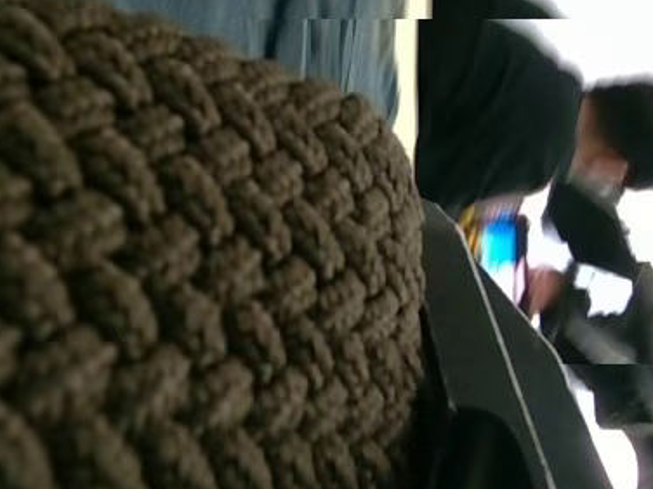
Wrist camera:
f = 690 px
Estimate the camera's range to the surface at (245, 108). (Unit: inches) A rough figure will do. roughly 2 in
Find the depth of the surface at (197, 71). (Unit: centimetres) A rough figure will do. roughly 6 cm
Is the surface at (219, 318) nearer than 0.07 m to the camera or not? yes
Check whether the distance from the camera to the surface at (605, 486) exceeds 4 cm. yes
